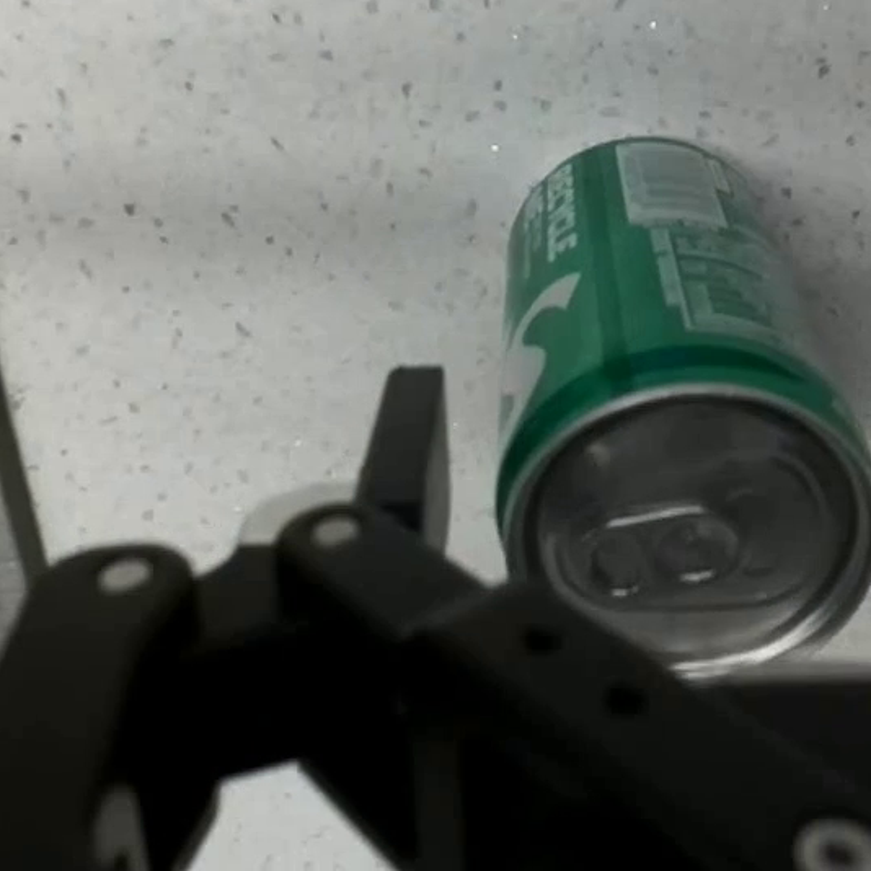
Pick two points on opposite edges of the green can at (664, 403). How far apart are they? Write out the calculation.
True size ≈ 5.1 cm
Edges: (499, 403), (848, 403)
Size in pixels = 848 − 499 = 349 px
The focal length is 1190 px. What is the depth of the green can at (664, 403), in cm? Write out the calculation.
Distance = focal length × true size ÷ size in pixels = 1190 × 5.1 ÷ 349 = 17.4 cm
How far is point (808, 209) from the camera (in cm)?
26.0
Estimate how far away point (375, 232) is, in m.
0.264
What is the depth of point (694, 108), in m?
0.249
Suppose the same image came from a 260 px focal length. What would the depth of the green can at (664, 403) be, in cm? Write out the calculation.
Distance = focal length × true size ÷ size in pixels = 260 × 5.1 ÷ 349 = 3.8 cm
